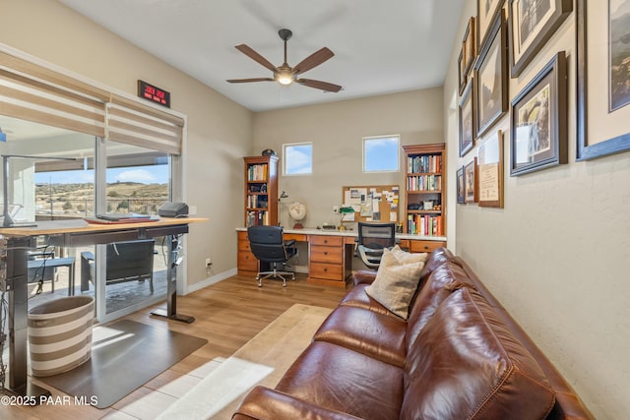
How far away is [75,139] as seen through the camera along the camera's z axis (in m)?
2.60

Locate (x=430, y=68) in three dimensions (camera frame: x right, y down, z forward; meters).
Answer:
(1.50, -1.84, 3.54)

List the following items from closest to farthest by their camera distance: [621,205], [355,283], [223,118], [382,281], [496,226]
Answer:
[621,205], [496,226], [382,281], [355,283], [223,118]

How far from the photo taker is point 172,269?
2.89 meters

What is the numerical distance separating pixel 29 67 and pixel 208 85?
2126mm

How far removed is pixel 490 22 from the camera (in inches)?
60.6

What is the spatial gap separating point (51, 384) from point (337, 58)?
12.9 ft

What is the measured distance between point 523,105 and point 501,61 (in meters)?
0.39

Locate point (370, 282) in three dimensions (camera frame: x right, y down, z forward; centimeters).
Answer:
(53, 69, 258)

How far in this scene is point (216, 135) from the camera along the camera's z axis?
4277 millimetres

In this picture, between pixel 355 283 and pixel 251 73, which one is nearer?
pixel 355 283

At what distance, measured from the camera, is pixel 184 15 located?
2564mm

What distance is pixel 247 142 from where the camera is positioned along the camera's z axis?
5078mm

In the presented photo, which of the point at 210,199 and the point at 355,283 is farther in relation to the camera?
the point at 210,199

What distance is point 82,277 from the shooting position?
282 cm

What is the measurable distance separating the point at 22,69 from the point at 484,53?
3.34 metres

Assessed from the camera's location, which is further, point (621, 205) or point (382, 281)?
point (382, 281)

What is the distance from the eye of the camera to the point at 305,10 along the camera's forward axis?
8.18 ft

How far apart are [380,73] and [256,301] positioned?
135 inches

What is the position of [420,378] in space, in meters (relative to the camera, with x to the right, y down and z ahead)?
(0.36, 0.57, 0.93)

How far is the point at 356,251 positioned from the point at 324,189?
4.36ft

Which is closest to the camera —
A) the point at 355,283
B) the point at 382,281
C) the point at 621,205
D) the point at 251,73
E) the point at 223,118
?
the point at 621,205

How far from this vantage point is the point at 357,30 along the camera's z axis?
2793mm
